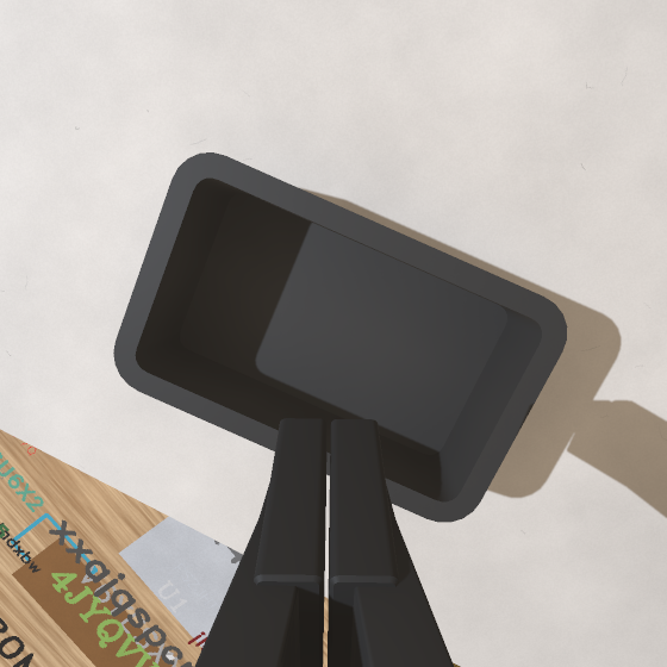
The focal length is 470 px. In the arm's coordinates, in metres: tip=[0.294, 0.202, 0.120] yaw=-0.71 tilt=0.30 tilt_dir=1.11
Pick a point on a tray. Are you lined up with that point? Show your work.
Tray: at (334, 331)
Going straight down, the gripper lands at: (350, 351)
Offset right in the picture ≈ -0.007 m
Offset up in the picture ≈ 0.008 m
Picture right, in the arm's axes = (cos(yaw), sin(yaw)) = (cos(-0.71), sin(-0.71)) = (0.758, -0.652)
Picture up, in the arm's axes = (-sin(yaw), cos(yaw)) = (0.652, 0.758)
Move = offset right * picture right + offset up * picture up = -0.007 * (0.758, -0.652) + 0.008 * (0.652, 0.758) = (0.000, 0.011) m
Target = tip + move = (0.294, 0.202) + (0.000, 0.011) = (0.294, 0.213) m
Length of the move = sqrt(0.000^2 + 0.011^2) = 0.011 m
Lined up (within 0.02 m)? 0.011 < 0.02, so yes
